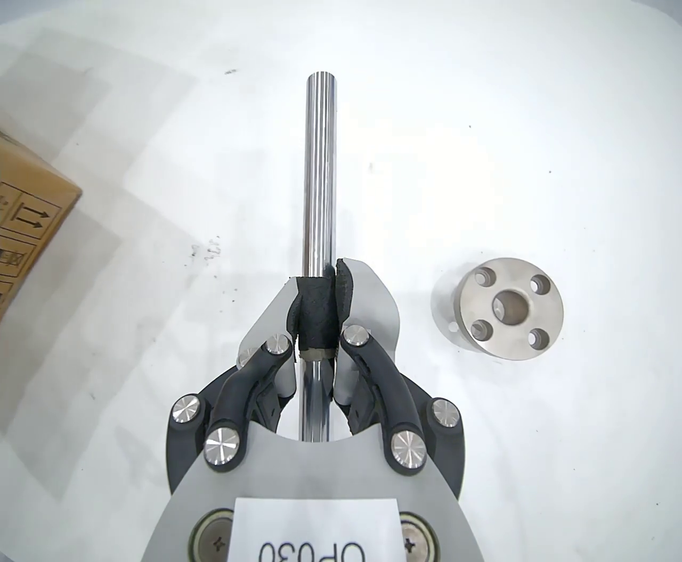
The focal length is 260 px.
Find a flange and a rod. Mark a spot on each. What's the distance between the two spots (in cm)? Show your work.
Flange: at (508, 307), depth ≈ 14.3 cm
Rod: at (322, 158), depth ≈ 12.5 cm
Gap across the image ≈ 13.1 cm
Depth gap = 14.3 - 12.5 = 1.8 cm
Straight-line distance = sqrt(gap across the image^2 + depth gap^2) = sqrt(13.1^2 + 1.8^2) = 13.2 cm
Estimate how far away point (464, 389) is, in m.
0.154
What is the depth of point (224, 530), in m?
0.052
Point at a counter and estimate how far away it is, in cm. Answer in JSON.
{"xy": [480, 133], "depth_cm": 18.2}
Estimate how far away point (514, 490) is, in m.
0.140
